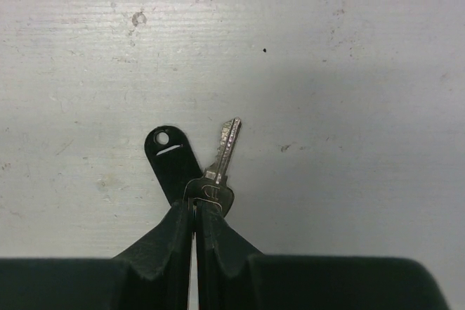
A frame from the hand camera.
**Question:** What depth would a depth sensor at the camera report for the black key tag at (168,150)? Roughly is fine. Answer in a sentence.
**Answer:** That's 15 cm.

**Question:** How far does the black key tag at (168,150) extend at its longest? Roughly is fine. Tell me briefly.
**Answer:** around 3 cm

